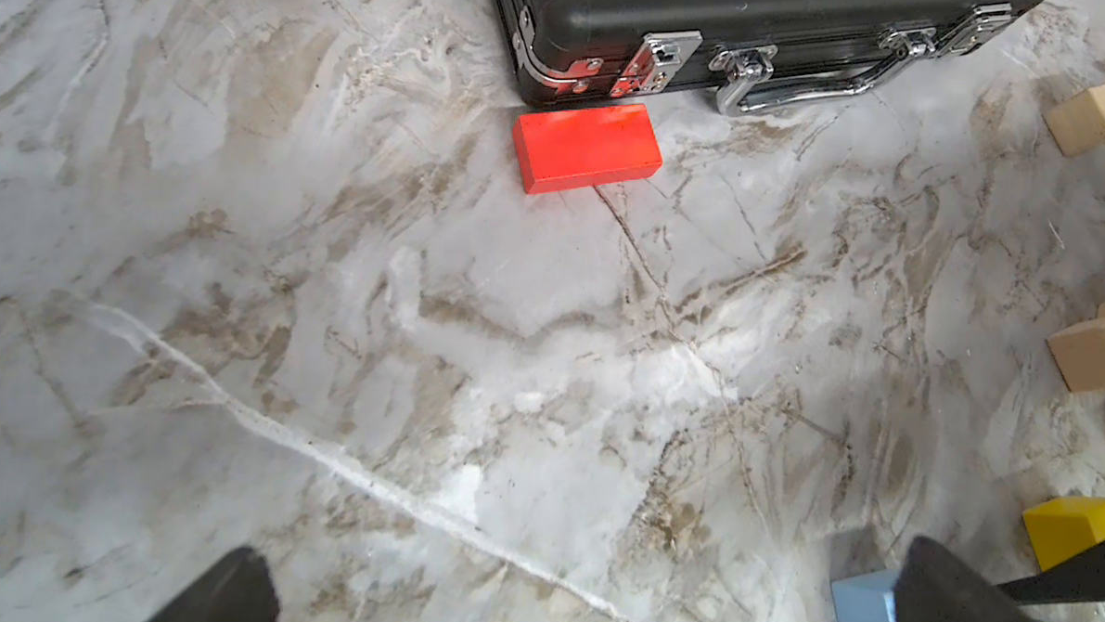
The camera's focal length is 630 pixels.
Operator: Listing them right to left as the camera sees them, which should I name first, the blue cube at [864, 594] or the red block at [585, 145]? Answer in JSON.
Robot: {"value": "the blue cube"}
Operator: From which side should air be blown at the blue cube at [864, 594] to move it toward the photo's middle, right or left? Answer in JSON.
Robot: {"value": "right"}
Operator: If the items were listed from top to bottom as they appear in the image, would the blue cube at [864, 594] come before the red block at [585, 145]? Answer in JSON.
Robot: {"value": "no"}
